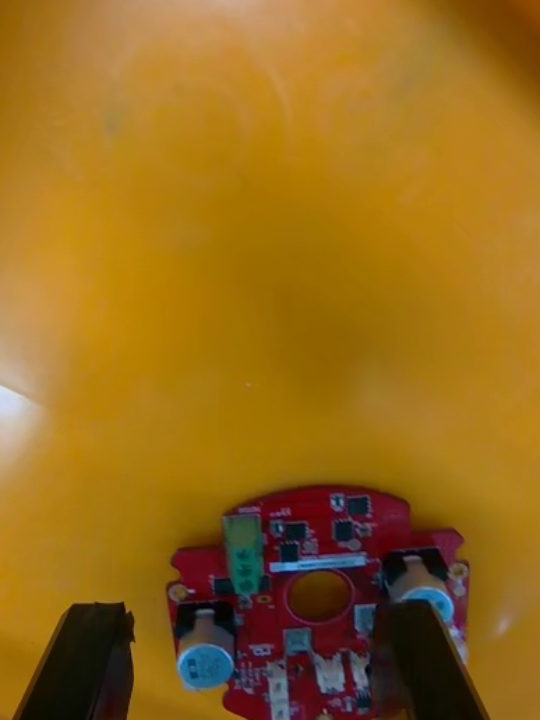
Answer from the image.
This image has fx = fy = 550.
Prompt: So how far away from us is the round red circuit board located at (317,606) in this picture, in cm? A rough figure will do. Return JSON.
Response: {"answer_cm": 17}

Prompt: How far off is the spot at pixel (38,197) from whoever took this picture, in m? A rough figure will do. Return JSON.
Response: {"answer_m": 0.12}

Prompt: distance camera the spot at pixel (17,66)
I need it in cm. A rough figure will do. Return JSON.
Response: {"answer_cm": 11}

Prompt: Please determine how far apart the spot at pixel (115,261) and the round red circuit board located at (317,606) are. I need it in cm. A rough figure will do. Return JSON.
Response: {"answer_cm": 12}

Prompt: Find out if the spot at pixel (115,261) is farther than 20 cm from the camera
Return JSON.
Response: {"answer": false}

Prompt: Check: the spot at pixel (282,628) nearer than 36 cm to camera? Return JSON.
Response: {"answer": true}

